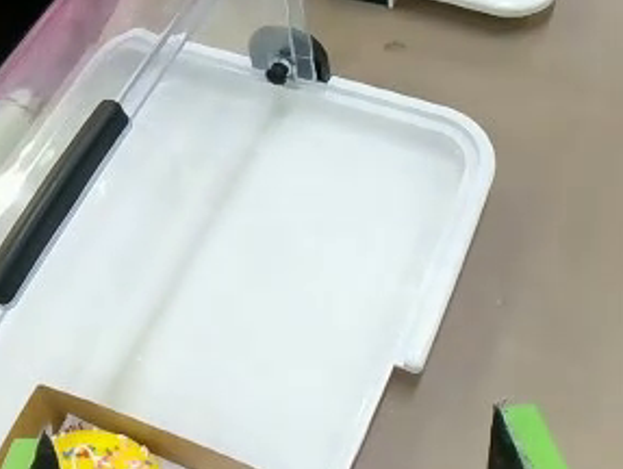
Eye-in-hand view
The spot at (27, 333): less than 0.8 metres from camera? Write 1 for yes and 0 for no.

1

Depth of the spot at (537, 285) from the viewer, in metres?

0.476 metres

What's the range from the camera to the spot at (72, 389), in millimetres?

454 millimetres

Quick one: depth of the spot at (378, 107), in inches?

20.6 inches

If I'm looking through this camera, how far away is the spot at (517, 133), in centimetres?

53.4 centimetres

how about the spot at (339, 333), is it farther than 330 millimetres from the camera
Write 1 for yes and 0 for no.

1

